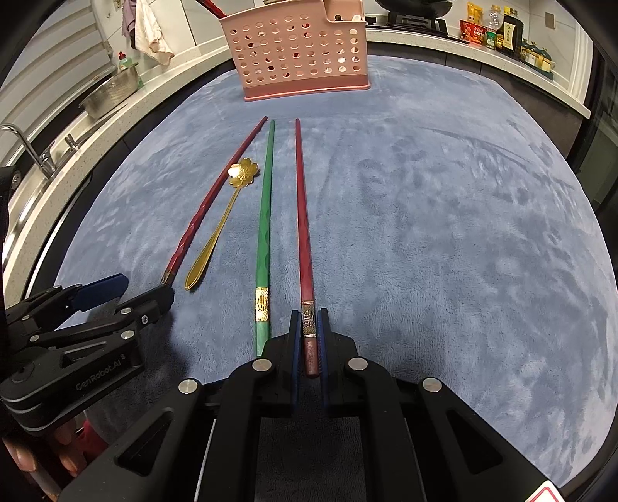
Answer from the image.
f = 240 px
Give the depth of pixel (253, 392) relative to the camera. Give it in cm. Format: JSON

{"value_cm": 6.2}

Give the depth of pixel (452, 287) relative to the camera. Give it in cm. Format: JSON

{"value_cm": 11.9}

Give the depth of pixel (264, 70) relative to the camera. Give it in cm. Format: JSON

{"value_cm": 24.6}

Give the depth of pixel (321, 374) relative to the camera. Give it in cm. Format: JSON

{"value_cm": 7.7}

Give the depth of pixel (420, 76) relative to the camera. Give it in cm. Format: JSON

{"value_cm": 28.8}

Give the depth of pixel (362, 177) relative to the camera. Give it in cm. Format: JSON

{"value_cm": 17.1}

